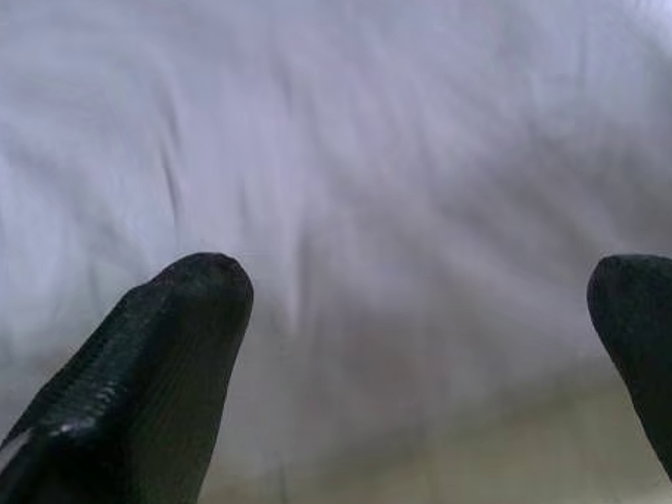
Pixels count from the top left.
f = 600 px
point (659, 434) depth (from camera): 81 mm
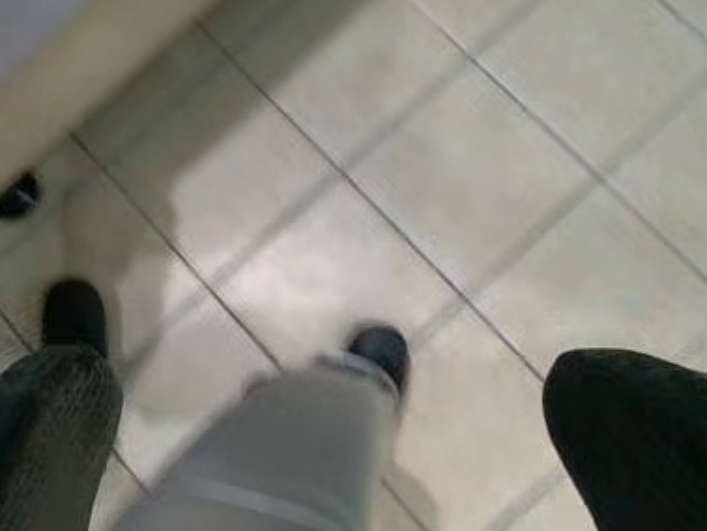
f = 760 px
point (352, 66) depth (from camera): 804 mm
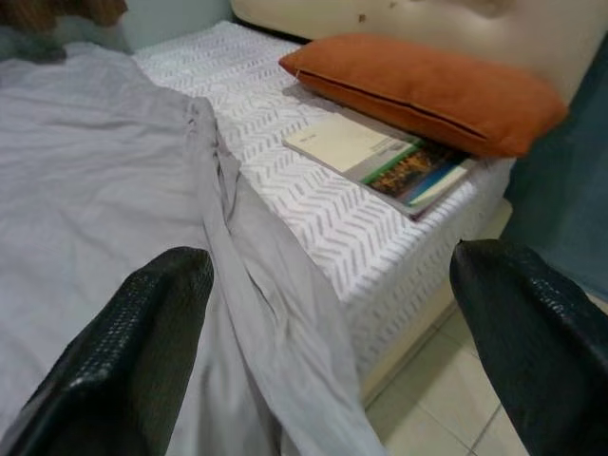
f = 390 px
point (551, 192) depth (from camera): 853 mm
